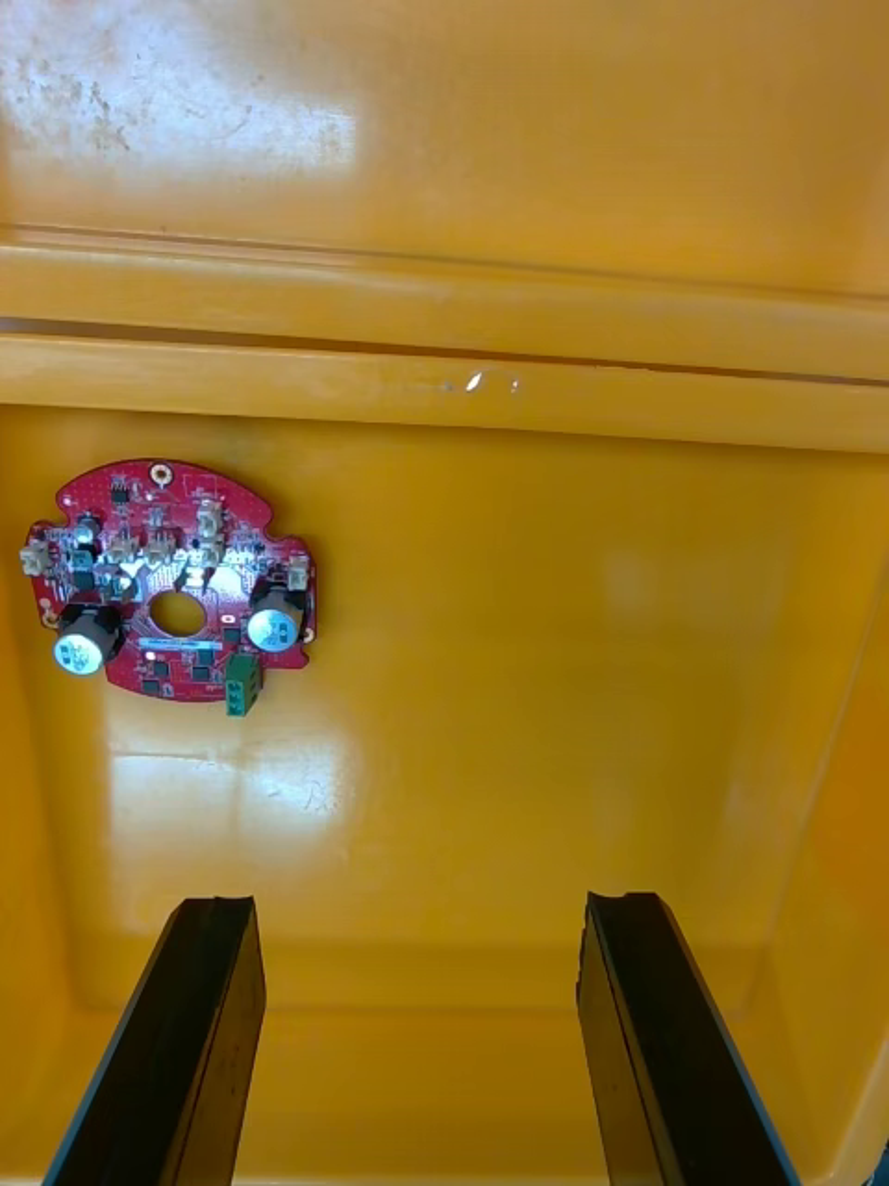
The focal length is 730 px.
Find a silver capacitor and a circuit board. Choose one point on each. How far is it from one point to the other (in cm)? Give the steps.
Silver capacitor: pixel (273, 623), depth ≈ 22.2 cm
Circuit board: pixel (119, 542), depth ≈ 22.5 cm
Offset across the image ≈ 5.5 cm
Depth offset = 22.5 - 22.2 = 0.3 cm
Distance = √(offset across the image² + depth offset²) = √(5.5² + 0.3²) = 5.5 cm
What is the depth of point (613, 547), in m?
0.243
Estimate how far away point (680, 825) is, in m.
0.289
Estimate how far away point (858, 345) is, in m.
0.159
